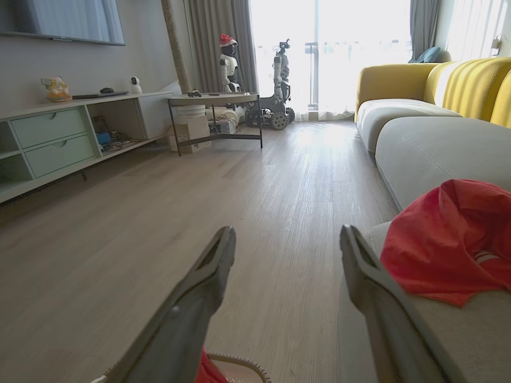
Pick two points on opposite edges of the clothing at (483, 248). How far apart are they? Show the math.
Actual span ≈ 12.3 cm
Opposite edges: (471, 296), (499, 188)
Span in pixels = √((499 - 471)² + (296 - 188)²) = 112 px
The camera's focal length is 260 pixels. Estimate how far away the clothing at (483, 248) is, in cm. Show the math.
Distance from the camera = focal length × actual span / span in pixels = 260 × 12.3 / 112 = 28.6 cm
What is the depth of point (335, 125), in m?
3.27
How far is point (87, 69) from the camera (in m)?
1.95
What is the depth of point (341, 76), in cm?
350.5
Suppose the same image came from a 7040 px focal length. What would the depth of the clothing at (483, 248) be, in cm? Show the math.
Distance from the camera = focal length × actual span / span in pixels = 7040 × 12.3 / 112 = 773.1 cm
